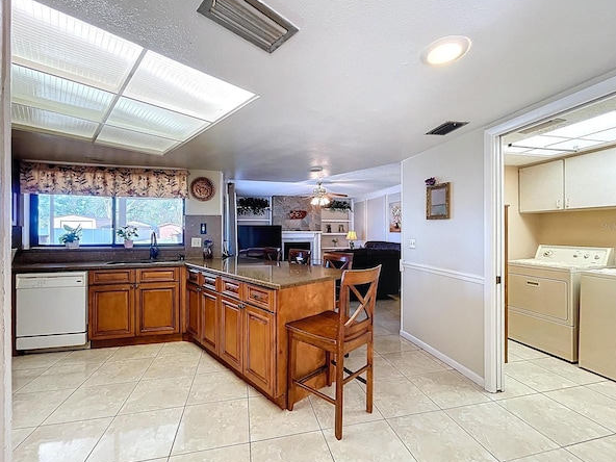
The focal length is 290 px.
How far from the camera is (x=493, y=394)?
2.34 meters

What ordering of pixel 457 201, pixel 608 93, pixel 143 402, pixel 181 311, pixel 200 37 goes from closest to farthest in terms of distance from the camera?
1. pixel 200 37
2. pixel 608 93
3. pixel 143 402
4. pixel 457 201
5. pixel 181 311

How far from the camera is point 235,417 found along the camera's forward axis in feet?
6.71

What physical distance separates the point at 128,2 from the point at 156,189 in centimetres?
306

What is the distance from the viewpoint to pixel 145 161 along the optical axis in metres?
3.57

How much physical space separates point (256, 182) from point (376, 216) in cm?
367

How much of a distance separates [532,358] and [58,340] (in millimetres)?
4891

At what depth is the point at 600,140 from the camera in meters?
2.80

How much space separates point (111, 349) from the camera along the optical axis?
325cm

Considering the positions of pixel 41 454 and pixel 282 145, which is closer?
pixel 41 454

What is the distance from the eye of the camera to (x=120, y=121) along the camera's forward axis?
7.66ft

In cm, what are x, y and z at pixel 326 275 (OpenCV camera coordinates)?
(16, 38, 253)

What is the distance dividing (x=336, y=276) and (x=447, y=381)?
1302 millimetres

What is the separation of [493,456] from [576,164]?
10.2 ft

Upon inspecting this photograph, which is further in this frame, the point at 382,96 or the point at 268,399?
the point at 268,399

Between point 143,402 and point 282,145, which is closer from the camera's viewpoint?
point 143,402

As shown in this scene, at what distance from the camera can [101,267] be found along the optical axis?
3.21 m

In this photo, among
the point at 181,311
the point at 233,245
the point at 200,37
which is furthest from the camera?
the point at 233,245

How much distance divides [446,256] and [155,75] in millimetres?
2780

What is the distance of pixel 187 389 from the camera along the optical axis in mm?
2400

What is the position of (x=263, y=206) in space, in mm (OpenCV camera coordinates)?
(-1323, -741, 8764)

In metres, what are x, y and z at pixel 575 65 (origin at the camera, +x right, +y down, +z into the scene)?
(1.39, -0.86, 1.51)

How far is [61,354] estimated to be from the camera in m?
3.10
